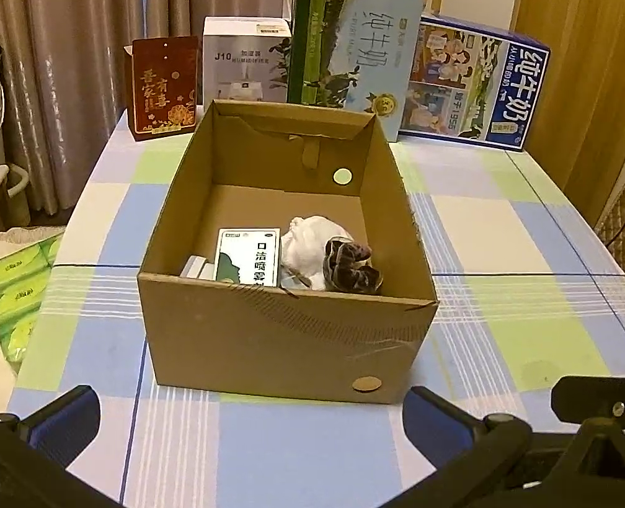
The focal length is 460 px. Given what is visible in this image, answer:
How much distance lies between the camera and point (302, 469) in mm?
340

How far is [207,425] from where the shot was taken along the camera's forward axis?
0.358 metres

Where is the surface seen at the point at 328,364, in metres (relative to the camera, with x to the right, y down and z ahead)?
(0.013, 0.086, 0.357)

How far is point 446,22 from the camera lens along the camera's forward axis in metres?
0.708

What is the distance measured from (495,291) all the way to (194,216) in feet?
1.222

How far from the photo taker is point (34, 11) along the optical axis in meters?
1.235

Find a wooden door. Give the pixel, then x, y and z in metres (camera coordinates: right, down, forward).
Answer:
(599, 8), at (0.659, -0.545, 0.778)

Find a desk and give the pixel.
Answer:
[480, 231]

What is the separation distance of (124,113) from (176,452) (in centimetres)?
65.7

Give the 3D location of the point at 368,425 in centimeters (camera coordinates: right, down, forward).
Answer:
(5.1, 14.7, 38.1)

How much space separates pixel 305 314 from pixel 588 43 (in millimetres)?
968

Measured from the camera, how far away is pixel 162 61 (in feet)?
2.112

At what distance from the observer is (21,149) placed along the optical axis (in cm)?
150.8

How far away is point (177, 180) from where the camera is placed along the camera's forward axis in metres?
0.413

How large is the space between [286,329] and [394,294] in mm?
143

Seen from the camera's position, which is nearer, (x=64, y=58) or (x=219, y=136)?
(x=219, y=136)

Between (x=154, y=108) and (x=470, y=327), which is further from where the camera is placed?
(x=154, y=108)

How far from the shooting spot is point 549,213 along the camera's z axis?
2.312 feet

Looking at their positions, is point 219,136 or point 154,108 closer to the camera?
point 219,136
